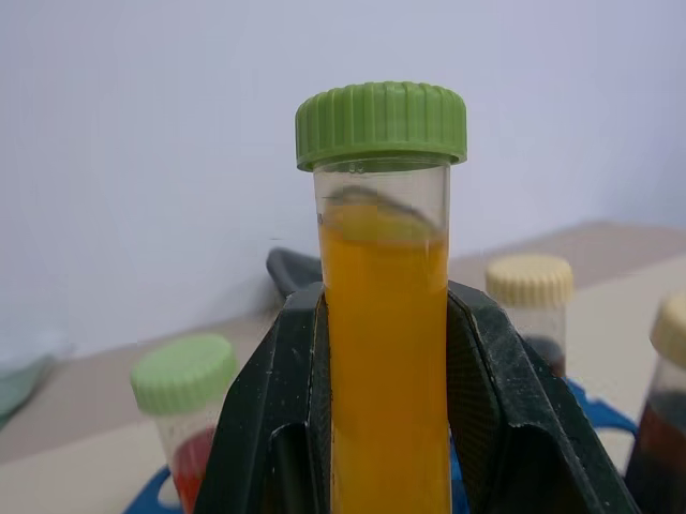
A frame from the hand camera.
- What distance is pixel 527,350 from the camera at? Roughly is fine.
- Maybe 7 centimeters.
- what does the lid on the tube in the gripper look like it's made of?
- plastic, by the look of it
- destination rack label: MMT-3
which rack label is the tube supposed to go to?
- it should go to the rack labeled MMT-3.
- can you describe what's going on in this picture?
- a dark gripper is holding a clear tube of orange liquid with a green ribbed lid. behind it are more capped tubes with red or dark contents, along with some blue pieces that look like part of a holder. there's a plain pale wall in the background.
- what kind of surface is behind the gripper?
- it looks like a beige tabletop up against a plain pale wall.
